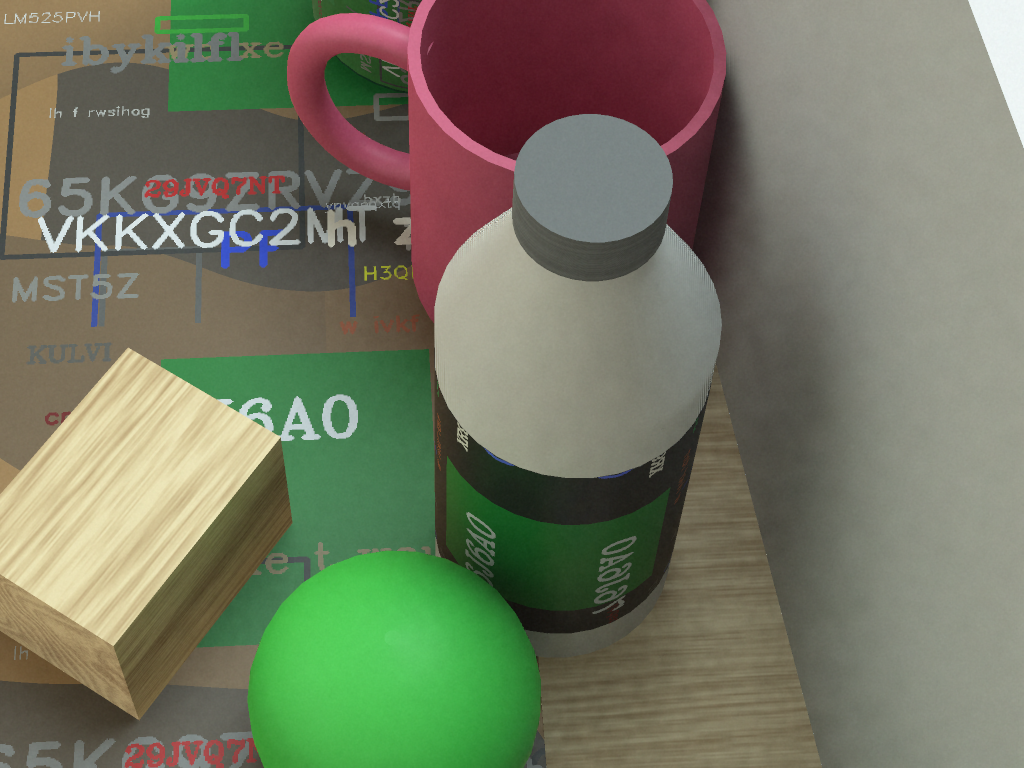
How far is the ball at pixel <394, 670> from me, looking through this camera? Reply in plain English.
About 42.8 cm.
In terms of distance to the camera, which is greater: the bottle at pixel <573, 386> or the block at pixel <137, 530>? Reply in plain English.
Farther: the block
depth of the point at <93, 231>
Reply in plain English.
Depth: 56.3 cm.
What's the camera depth reading for the point at <609, 537>? Reply in plain English.
I'd say 44.6 cm.
closer to camera: the point at <43, 626> or the point at <990, 185>? Reply in plain English.
The point at <990, 185>, by the look of it.
